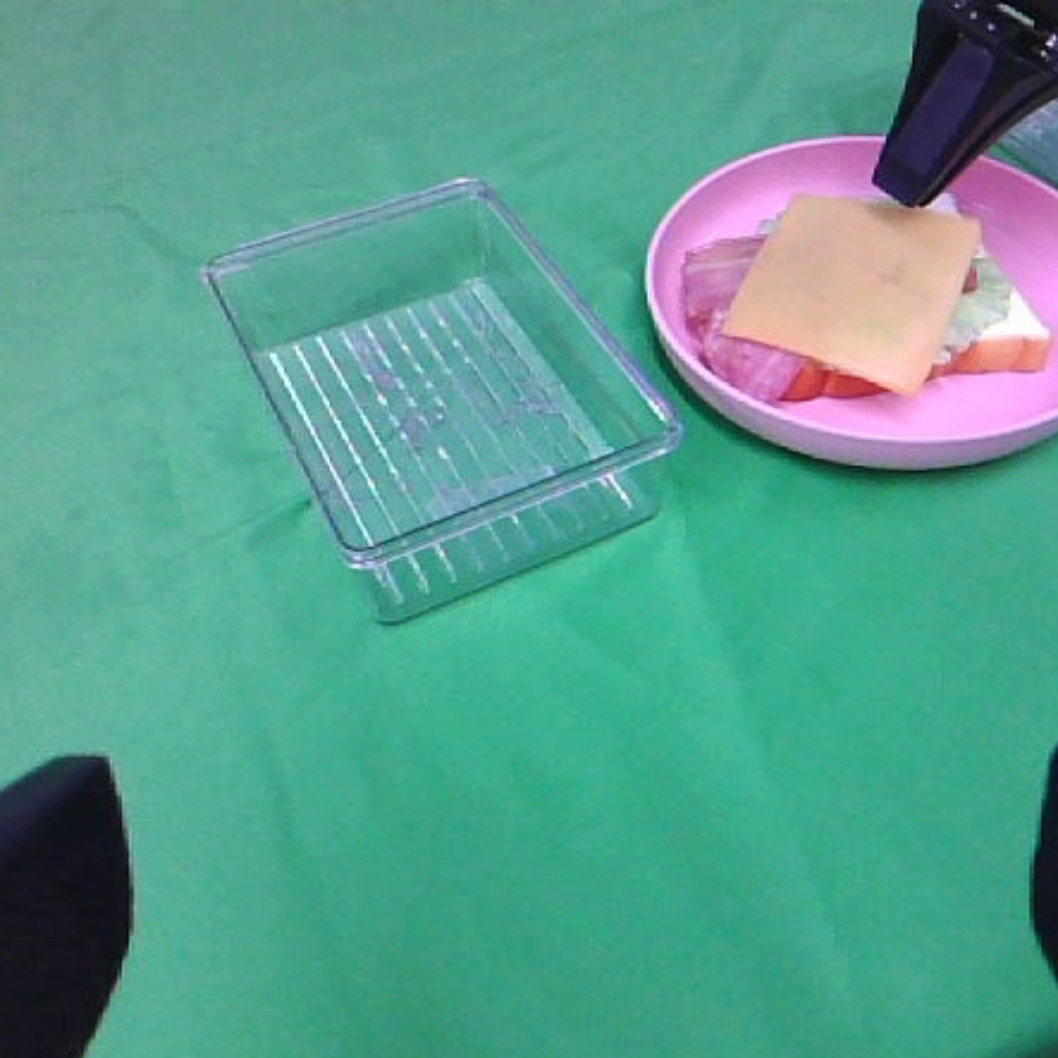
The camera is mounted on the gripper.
Cutting the print down the middle and keeping only the left piece, would you still have most of the cheese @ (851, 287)? no
To put the cheese dead centre, is aiming the camera a bit more to the right the correct fix? yes
